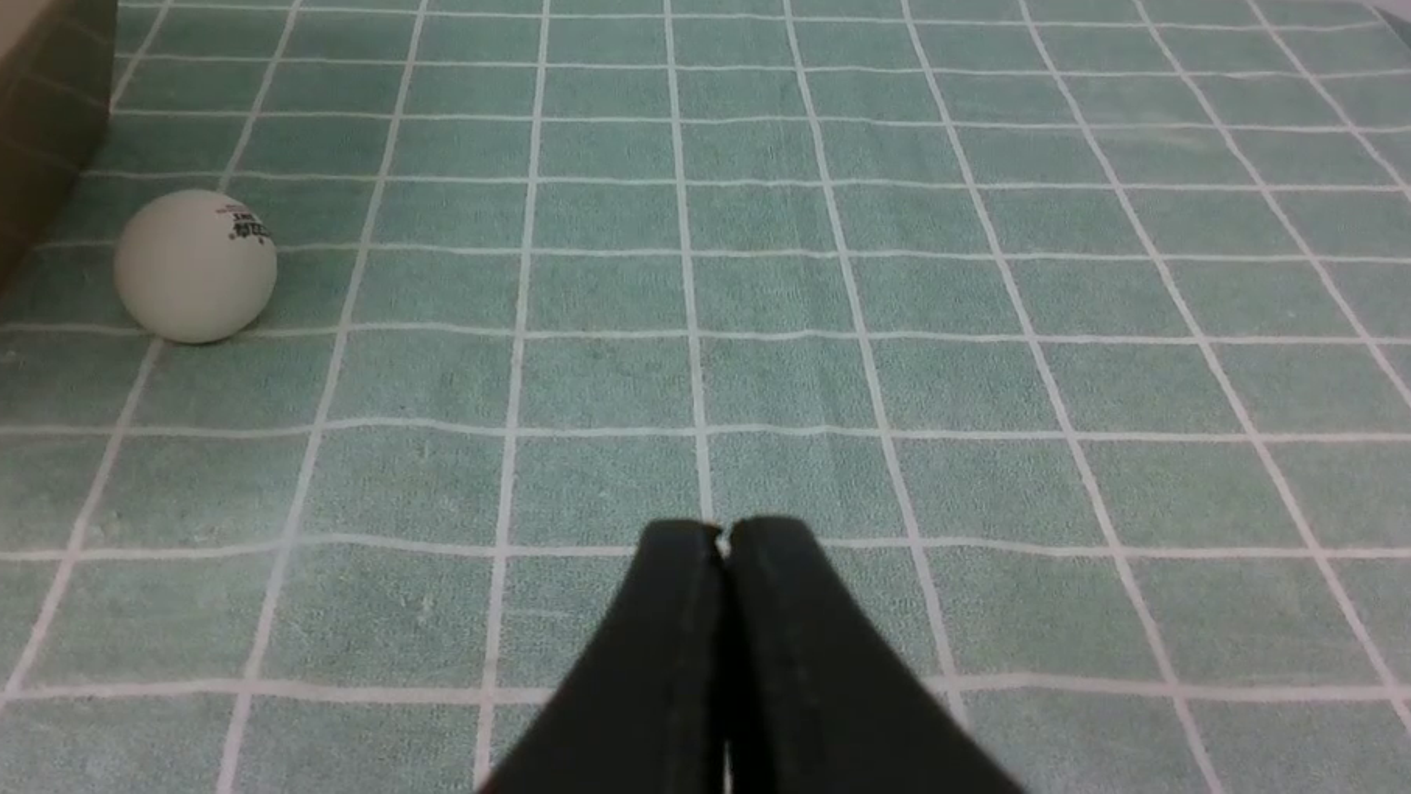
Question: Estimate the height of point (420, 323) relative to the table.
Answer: about 0 millimeters

